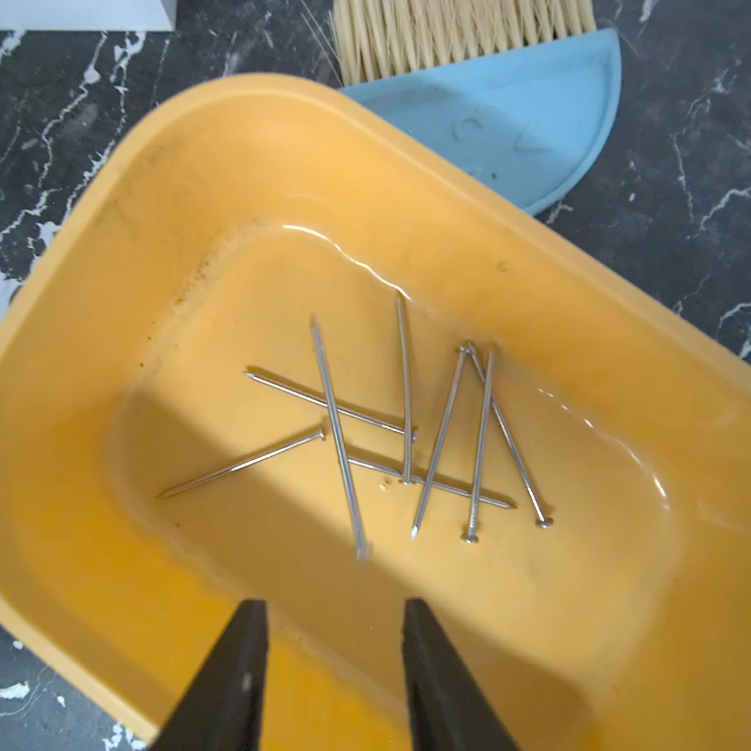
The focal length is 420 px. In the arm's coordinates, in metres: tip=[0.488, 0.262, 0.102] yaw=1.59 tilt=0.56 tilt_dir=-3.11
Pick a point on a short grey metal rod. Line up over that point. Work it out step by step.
Short grey metal rod: at (274, 449)
Going straight down, the gripper lands at: (338, 532)
Gap right in the image ≈ -0.026 m
Gap up in the image ≈ 0.032 m
Image right, in the arm's axes = (cos(yaw), sin(yaw)) = (cos(1.59), sin(1.59)) = (-0.019, 1.000)
Image up, in the arm's axes = (-sin(yaw), cos(yaw)) = (-1.000, -0.019)
Move = gap right * image right + gap up * image up = -0.026 * (-0.019, 1.000) + 0.032 * (-1.000, -0.019) = (-0.032, -0.027) m
New position = tip + move = (0.488, 0.262) + (-0.032, -0.027) = (0.456, 0.235) m
Distance to move = sqrt((-0.032)^2 + (-0.027)^2) = 0.042 m
Lined up before the move (within 0.02 m)? 0.042 >= 0.02, so no
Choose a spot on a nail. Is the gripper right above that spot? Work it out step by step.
Nail: at (320, 350)
Going straight down, the gripper lands at: (338, 532)
Gap right in the image ≈ -0.008 m
Gap up in the image ≈ 0.070 m
Image right, in the arm's axes = (cos(yaw), sin(yaw)) = (cos(1.59), sin(1.59)) = (-0.019, 1.000)
Image up, in the arm's axes = (-sin(yaw), cos(yaw)) = (-1.000, -0.019)
Move = gap right * image right + gap up * image up = -0.008 * (-0.019, 1.000) + 0.070 * (-1.000, -0.019) = (-0.070, -0.009) m
New position = tip + move = (0.488, 0.262) + (-0.070, -0.009) = (0.418, 0.253) m
Distance to move = sqrt((-0.070)^2 + (-0.009)^2) = 0.071 m
Lined up (within 0.02 m)? 0.071 >= 0.02, so no
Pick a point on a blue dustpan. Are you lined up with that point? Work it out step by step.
Blue dustpan: at (512, 113)
Going straight down, the gripper lands at: (338, 532)
Gap right in the image ≈ 0.074 m
Gap up in the image ≈ 0.169 m
Image right, in the arm's axes = (cos(yaw), sin(yaw)) = (cos(1.59), sin(1.59)) = (-0.019, 1.000)
Image up, in the arm's axes = (-sin(yaw), cos(yaw)) = (-1.000, -0.019)
Move = gap right * image right + gap up * image up = 0.074 * (-0.019, 1.000) + 0.169 * (-1.000, -0.019) = (-0.170, 0.071) m
New position = tip + move = (0.488, 0.262) + (-0.170, 0.071) = (0.318, 0.333) m
Distance to move = sqrt((-0.170)^2 + 0.071^2) = 0.184 m
Lined up (within 0.02 m)? 0.184 >= 0.02, so no
